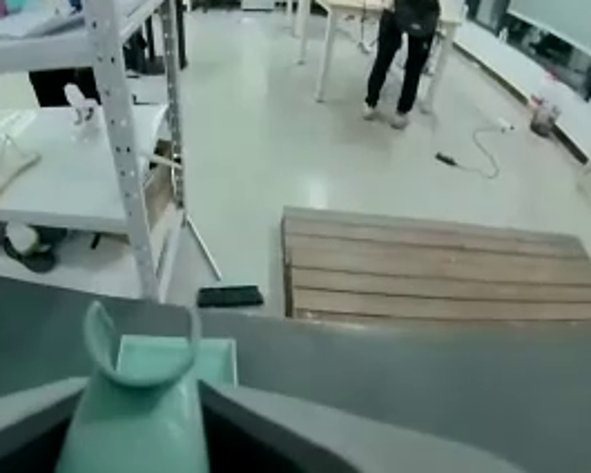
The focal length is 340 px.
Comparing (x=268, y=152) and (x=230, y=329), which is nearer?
(x=230, y=329)

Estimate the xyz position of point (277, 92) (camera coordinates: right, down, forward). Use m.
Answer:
(-0.093, -1.170, 2.703)

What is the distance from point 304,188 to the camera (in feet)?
6.288

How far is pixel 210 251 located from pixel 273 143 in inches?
38.43

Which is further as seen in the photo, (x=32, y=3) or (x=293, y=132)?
(x=293, y=132)

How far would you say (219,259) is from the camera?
4.845 feet

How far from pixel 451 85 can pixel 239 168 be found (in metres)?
2.729

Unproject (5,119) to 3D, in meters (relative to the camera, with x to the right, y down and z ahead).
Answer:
(-1.052, -0.453, 0.896)

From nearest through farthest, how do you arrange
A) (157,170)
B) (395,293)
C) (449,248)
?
(157,170) → (395,293) → (449,248)

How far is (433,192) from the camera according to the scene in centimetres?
210.8

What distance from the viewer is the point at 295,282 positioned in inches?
49.37

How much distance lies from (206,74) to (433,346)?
9.079 ft

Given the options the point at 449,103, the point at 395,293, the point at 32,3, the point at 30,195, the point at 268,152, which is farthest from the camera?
the point at 449,103

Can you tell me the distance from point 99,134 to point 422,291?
1.298 m

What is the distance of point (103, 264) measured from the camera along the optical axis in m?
1.076

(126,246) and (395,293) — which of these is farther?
(395,293)

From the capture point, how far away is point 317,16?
4.676 meters

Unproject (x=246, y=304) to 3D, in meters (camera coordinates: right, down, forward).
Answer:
(-0.183, 0.269, 1.337)

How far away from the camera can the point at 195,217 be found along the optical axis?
161.5cm

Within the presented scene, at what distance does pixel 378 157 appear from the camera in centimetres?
226.6

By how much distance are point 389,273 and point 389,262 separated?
0.063 m

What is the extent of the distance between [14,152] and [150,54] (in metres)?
2.558

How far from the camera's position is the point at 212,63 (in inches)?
118.39
